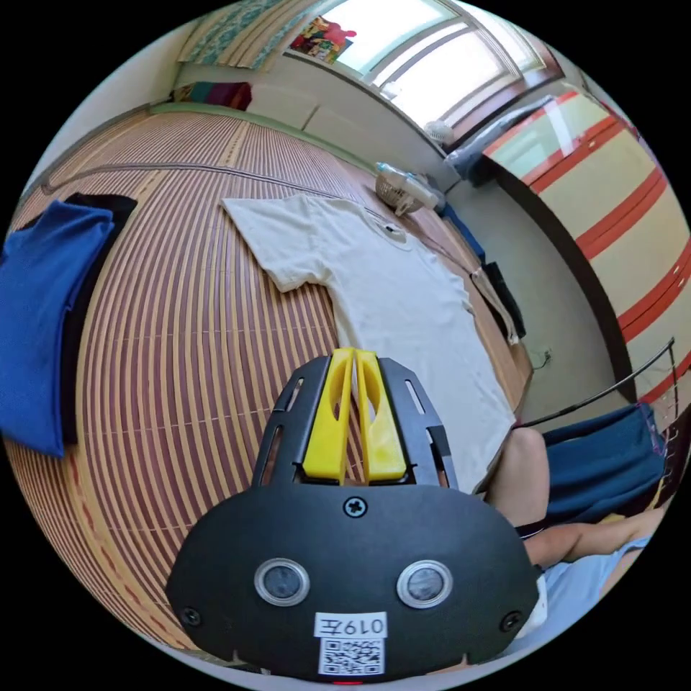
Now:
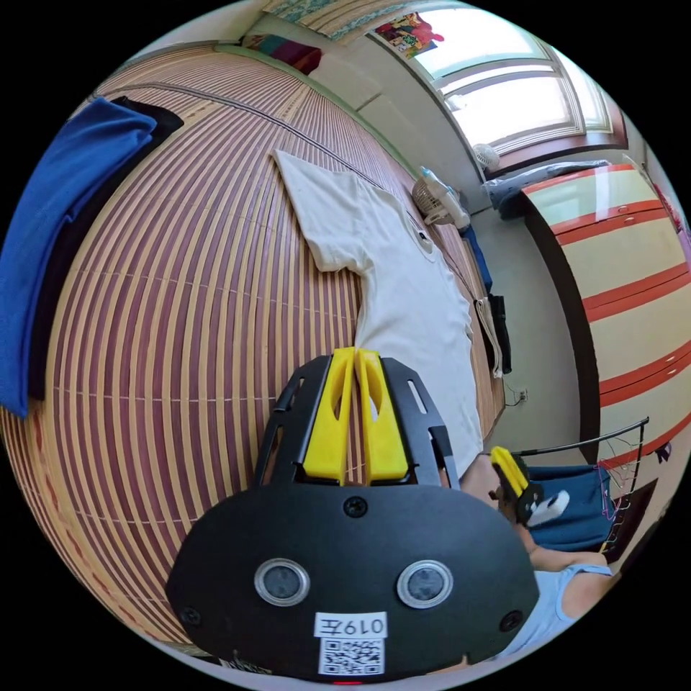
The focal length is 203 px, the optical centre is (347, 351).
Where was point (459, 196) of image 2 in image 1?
[426, 179]
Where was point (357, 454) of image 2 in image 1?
[353, 452]
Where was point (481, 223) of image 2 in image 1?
[457, 198]
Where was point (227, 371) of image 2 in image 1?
[211, 395]
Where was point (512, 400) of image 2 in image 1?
[539, 362]
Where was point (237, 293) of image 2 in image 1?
[208, 332]
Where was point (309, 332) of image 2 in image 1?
[280, 348]
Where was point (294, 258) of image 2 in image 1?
[255, 289]
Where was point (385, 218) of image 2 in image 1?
[343, 224]
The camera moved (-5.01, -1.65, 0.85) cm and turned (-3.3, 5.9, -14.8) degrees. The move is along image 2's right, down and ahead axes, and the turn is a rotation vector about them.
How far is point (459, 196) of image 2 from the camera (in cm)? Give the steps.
Same point in image 1: (426, 179)
Lens distortion: too large to triangulate
Depth: about 129.3 cm
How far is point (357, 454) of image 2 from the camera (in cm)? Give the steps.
Same point in image 1: (353, 452)
Lens distortion: too large to triangulate
Depth: about 19.5 cm
